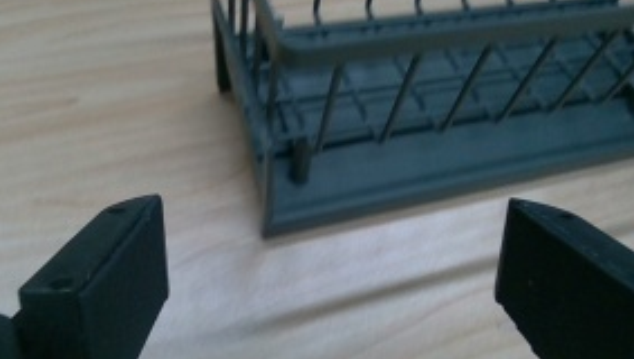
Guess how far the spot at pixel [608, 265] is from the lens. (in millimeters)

77

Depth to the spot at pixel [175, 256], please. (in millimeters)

198

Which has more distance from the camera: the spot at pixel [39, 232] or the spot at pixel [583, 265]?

spot at pixel [39, 232]

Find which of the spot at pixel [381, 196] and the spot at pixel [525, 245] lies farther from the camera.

spot at pixel [381, 196]

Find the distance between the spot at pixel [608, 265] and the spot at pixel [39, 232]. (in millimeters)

199

